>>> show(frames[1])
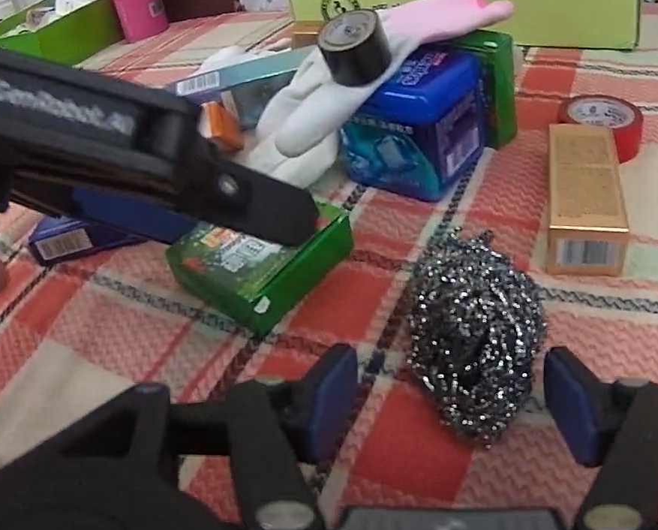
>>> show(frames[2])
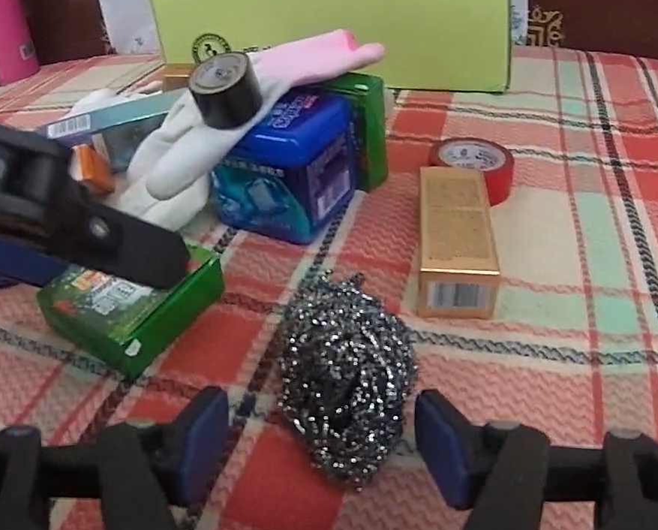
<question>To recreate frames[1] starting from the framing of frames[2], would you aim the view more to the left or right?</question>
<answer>Left.</answer>
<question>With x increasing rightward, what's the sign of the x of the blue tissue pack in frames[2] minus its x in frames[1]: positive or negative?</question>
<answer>Negative.</answer>
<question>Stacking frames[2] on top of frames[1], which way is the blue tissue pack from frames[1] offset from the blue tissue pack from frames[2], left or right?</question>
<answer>Right.</answer>
